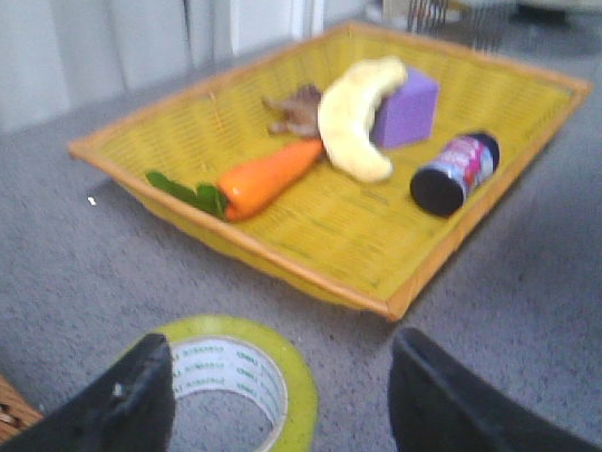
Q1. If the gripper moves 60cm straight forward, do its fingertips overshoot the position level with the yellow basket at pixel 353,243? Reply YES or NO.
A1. YES

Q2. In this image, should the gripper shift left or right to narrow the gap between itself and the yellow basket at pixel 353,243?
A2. right

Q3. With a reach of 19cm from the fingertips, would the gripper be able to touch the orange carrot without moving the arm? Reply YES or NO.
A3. NO

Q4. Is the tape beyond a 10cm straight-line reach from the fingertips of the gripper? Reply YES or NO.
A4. YES

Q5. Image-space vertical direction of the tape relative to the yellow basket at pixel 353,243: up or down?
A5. down

